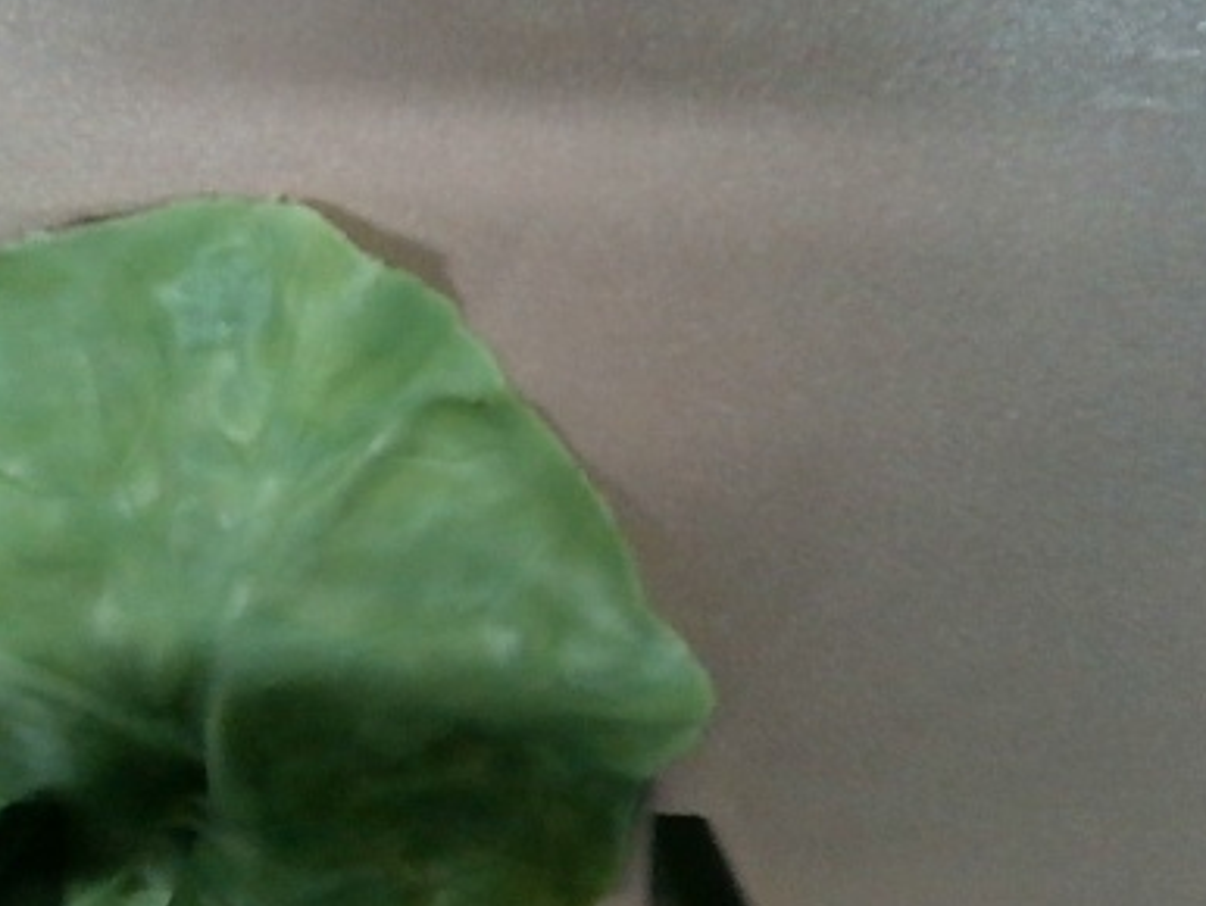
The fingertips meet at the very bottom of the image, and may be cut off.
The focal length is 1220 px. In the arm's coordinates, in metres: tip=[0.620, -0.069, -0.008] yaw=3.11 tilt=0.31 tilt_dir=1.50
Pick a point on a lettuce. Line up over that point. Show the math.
Lettuce: at (204, 545)
Going straight down, the gripper lands at: (355, 889)
Error right in the picture ≈ -0.014 m
Error up in the picture ≈ 0.059 m
Picture right, in the arm's axes = (cos(yaw), sin(yaw)) = (cos(3.11), sin(3.11)) = (-1.000, 0.032)
Picture up, in the arm's axes = (-sin(yaw), cos(yaw)) = (-0.032, -1.000)
Move = error right × picture right + error up × picture up = -0.014 × (-1.000, 0.032) + 0.059 × (-0.032, -1.000) = (0.012, -0.059) m
Goal = tip + move = (0.620, -0.069) + (0.012, -0.059) = (0.632, -0.128) m
Length of the move = √(0.012² + (-0.059)²) = 0.060 m
Lined up before moving (within 0.02 m)? 0.060 ≥ 0.02, so no
